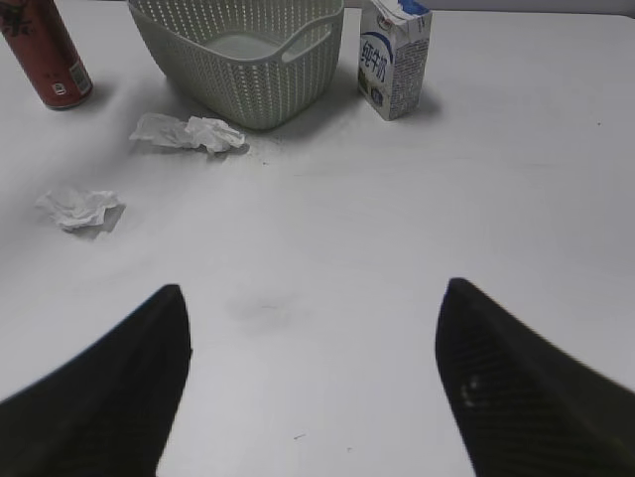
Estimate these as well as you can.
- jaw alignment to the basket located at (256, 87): Left: 4.6 cm / up: 0.1 cm.
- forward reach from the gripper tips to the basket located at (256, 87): 34.4 cm.
